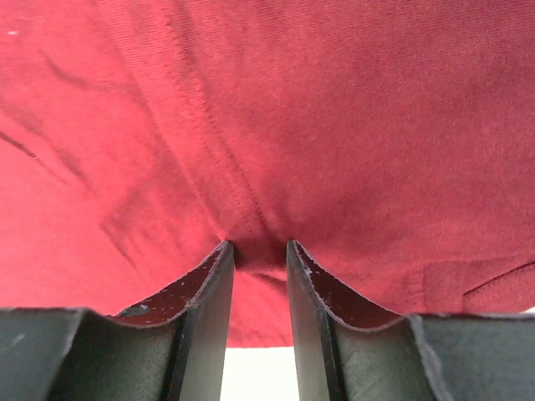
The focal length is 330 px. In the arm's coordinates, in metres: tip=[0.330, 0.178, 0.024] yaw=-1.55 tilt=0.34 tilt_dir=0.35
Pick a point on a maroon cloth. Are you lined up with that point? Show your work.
Maroon cloth: at (359, 129)
Going straight down, the gripper lands at: (260, 243)
Gap right in the image ≈ 0.036 m
Gap up in the image ≈ 0.056 m
Image right, in the arm's axes = (cos(yaw), sin(yaw)) = (cos(-1.55), sin(-1.55)) = (0.021, -1.000)
Image up, in the arm's axes = (-sin(yaw), cos(yaw)) = (1.000, 0.021)
Move = gap right · image right + gap up · image up = 0.036 · (0.021, -1.000) + 0.056 · (1.000, 0.021) = (0.057, -0.035) m
Goal = tip + move = (0.330, 0.178) + (0.057, -0.035) = (0.387, 0.143) m
Distance to move = √(0.057² + (-0.035)²) = 0.067 m
Lined up (within 0.02 m)? 0.067 ≥ 0.02, so no
